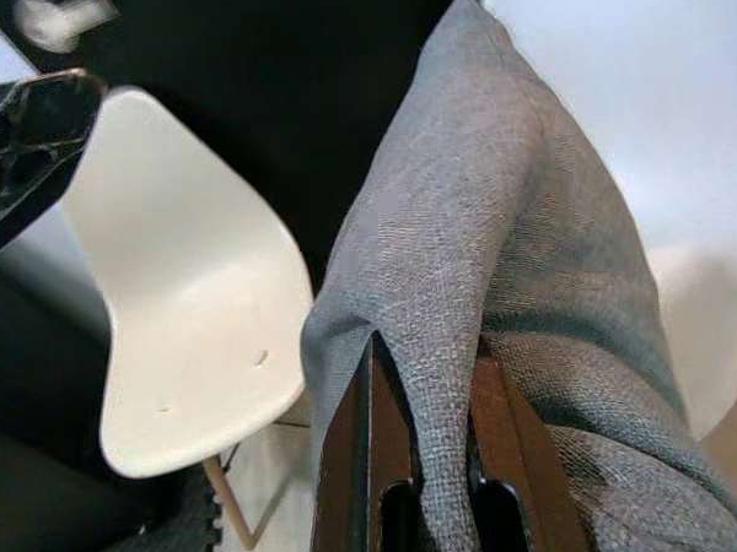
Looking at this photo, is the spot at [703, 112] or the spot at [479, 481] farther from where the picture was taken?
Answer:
My answer is the spot at [703, 112].
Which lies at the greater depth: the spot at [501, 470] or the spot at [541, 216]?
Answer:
It would be the spot at [541, 216].
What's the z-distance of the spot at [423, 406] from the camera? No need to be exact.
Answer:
Close to 3 inches.
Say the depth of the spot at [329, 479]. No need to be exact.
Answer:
Estimated at 3 inches.
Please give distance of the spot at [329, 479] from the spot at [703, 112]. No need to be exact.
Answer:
It comes to 23 inches.
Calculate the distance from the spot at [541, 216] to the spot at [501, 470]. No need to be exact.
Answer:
~3 inches
